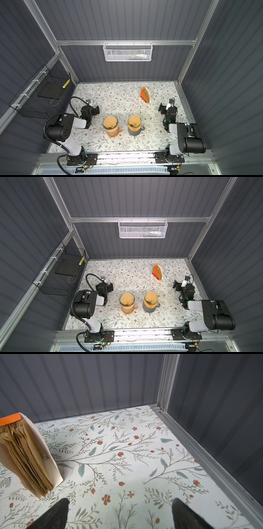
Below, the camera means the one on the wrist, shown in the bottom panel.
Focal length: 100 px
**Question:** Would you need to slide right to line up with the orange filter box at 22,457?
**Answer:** nope

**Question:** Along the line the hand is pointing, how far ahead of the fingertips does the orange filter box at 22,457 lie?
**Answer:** 0.092 metres

